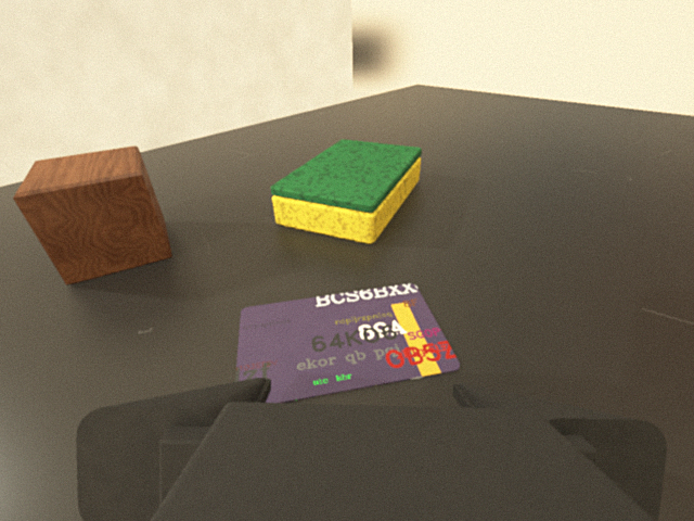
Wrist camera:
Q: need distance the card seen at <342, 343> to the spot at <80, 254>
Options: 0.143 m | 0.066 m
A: 0.143 m
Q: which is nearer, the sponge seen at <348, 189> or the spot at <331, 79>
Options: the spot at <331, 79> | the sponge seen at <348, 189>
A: the sponge seen at <348, 189>
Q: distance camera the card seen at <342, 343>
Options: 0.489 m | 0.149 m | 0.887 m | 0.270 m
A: 0.149 m
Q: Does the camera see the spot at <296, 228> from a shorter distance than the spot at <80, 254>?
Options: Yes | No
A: No
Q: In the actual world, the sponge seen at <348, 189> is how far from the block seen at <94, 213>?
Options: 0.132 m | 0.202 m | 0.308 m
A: 0.132 m
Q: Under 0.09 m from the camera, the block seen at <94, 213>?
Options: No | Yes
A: No
